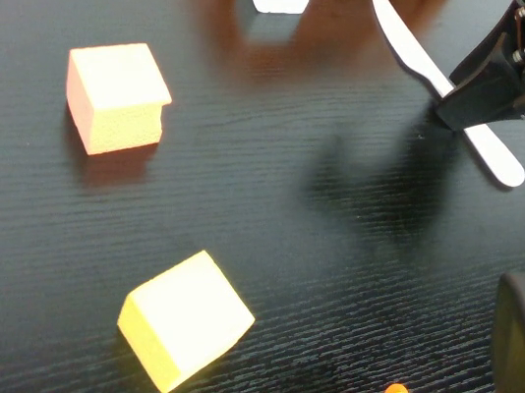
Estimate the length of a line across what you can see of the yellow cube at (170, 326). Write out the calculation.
Actual size: about 4.8 cm
Endpoints: (135, 352), (230, 285)
Size in the image = sqrt((230 - 135)^2 + (352 - 285)^2) = 116 px
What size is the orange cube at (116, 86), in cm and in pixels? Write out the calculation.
Actual size: about 5.1 cm
Endpoints: (109, 46), (128, 148)
Size in the image = sqrt((128 - 109)^2 + (148 - 46)^2) = 104 px
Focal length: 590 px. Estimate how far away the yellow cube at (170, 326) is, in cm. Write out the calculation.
Depth = focal length * actual size / size in the image = 590 * 4.8 / 116 = 24.4 cm
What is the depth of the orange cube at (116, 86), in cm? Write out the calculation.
Depth = focal length * actual size / size in the image = 590 * 5.1 / 104 = 28.9 cm
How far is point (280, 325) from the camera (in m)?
0.28
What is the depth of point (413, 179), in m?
0.37
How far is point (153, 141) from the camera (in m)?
0.31
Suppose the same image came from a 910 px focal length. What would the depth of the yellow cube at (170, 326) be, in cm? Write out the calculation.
Depth = focal length * actual size / size in the image = 910 * 4.8 / 116 = 37.7 cm
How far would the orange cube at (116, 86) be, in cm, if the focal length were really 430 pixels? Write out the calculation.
Depth = focal length * actual size / size in the image = 430 * 5.1 / 104 = 21.1 cm
